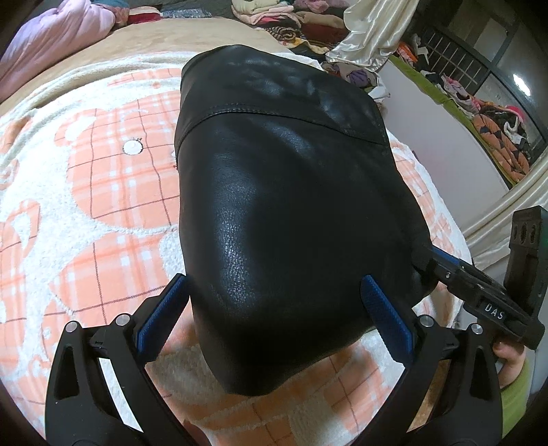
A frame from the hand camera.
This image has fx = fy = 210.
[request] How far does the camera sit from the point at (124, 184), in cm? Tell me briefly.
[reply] From the lens, the point at (124, 184) is about 16.5 centimetres away.
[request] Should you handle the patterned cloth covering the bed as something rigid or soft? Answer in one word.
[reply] Soft
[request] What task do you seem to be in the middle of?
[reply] Handling a black item on a bed
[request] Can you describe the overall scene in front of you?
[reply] A smooth black item lies on a bed covered with a patterned cloth, with my black gripper jaws near it. Piles of clothes and fabric sit beyond the bed and on the right side. A pale, shiny curtain hangs between them.
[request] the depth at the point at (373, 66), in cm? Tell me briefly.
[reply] Measured from the camera, the point at (373, 66) is 124.8 centimetres away.
